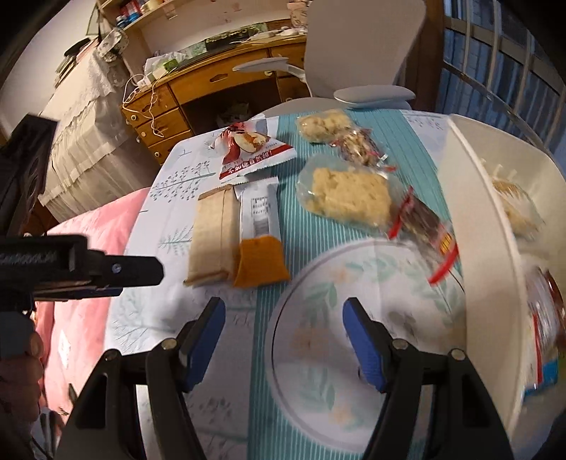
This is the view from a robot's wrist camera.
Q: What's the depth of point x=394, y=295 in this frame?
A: 17 cm.
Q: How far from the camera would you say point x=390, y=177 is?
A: 20 cm.
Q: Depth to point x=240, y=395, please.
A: 16 cm.
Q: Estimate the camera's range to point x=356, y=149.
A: 23 cm.
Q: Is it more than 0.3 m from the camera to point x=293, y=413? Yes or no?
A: No.
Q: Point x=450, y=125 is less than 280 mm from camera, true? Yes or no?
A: Yes.
